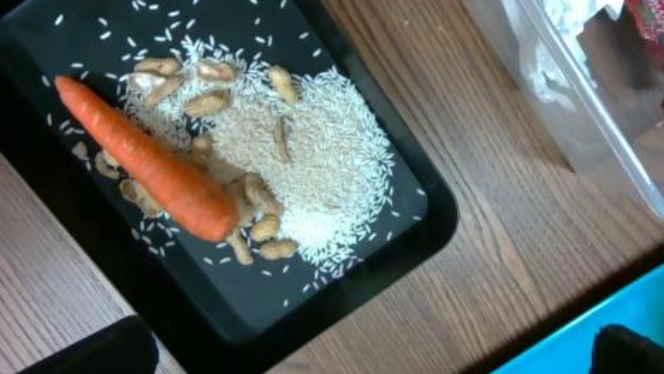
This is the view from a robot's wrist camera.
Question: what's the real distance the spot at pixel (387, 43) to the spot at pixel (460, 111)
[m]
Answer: 0.06 m

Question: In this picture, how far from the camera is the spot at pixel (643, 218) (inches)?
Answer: Somewhere near 12 in.

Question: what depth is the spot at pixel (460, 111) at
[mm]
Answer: Roughly 292 mm.

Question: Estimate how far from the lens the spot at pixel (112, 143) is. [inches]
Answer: It's roughly 11 in from the lens.

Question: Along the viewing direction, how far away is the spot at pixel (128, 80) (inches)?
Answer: Somewhere near 11 in.

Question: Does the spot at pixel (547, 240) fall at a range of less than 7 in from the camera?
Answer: No

